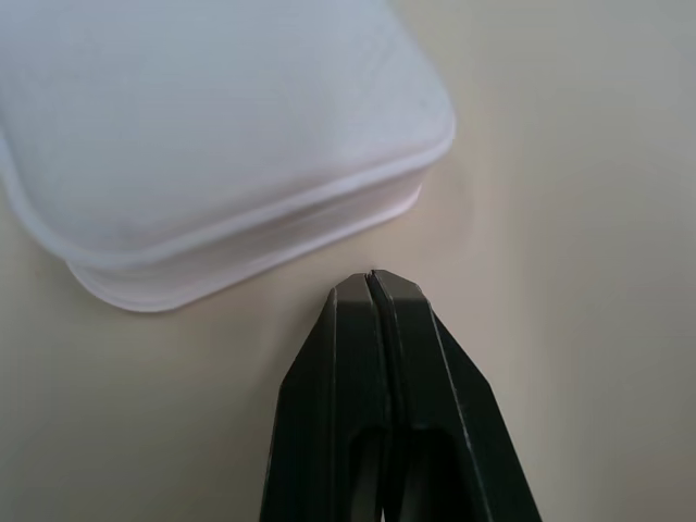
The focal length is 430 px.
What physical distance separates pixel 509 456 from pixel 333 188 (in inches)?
2.13

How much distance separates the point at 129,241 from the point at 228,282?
0.95 inches

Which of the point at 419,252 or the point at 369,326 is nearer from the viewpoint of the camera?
the point at 369,326

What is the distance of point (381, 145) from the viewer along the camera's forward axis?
0.09m

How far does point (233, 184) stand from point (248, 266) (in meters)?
0.02

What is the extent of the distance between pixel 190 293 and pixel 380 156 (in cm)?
4.8

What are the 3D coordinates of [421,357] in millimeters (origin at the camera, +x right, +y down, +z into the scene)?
(12, 14, 63)

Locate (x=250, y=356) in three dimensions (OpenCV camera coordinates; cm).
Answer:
(-1.9, 2.0, 8.9)

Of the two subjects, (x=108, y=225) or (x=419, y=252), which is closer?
(x=108, y=225)

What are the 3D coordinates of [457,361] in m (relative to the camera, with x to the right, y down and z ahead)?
(0.017, 0.015, 0.064)

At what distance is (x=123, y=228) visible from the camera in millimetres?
72

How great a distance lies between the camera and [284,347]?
0.296ft

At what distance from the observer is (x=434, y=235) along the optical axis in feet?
0.34

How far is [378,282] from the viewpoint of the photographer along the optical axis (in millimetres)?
76

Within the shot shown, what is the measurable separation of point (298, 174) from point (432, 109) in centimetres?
3.6

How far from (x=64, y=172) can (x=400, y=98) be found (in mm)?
67

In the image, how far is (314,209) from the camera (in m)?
0.09

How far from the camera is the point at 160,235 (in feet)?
0.24

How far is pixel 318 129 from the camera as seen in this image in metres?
0.09

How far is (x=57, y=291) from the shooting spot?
0.09m
